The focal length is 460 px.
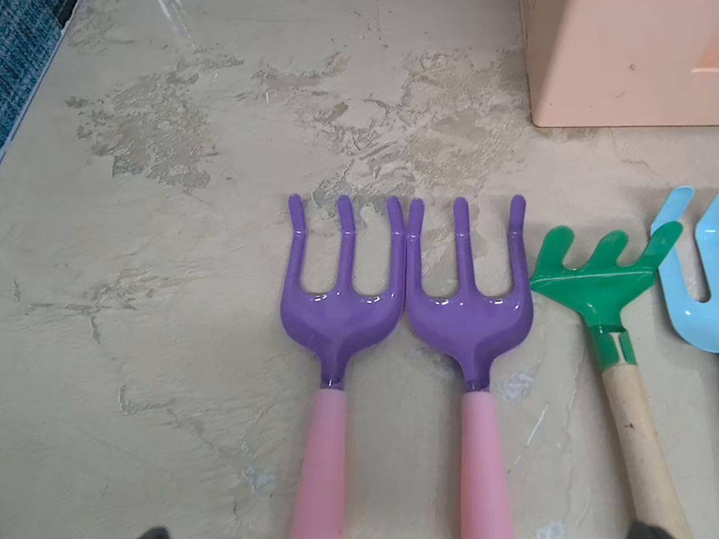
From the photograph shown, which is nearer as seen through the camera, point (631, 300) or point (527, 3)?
point (631, 300)

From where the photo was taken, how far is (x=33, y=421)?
0.896 feet

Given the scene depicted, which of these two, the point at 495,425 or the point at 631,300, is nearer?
the point at 495,425

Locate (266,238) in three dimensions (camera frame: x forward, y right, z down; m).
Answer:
(0.304, -0.058, -0.018)

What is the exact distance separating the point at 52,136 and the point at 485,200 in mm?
323

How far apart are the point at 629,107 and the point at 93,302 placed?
1.165 feet

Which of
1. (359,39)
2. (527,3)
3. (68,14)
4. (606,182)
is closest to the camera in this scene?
(606,182)

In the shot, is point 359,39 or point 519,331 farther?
point 359,39

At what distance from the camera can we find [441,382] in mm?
246

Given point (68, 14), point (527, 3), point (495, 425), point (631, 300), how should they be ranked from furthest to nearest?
point (68, 14) → point (527, 3) → point (631, 300) → point (495, 425)

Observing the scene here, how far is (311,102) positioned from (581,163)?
0.647ft

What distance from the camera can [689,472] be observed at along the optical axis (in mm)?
206

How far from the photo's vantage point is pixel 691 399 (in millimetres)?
220

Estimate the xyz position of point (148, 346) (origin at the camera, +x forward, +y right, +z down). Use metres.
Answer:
(0.283, -0.122, 0.043)

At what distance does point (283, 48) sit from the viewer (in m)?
0.383

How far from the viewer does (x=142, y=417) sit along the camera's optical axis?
0.865 ft

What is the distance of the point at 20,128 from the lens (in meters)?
0.386

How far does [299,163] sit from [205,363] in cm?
13.9

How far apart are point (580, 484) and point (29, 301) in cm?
33.8

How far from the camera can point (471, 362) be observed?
237 millimetres

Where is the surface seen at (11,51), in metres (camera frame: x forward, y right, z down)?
(0.459, -0.308, -0.182)

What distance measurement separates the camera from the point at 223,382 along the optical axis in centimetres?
26.5

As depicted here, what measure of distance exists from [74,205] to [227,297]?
138 mm
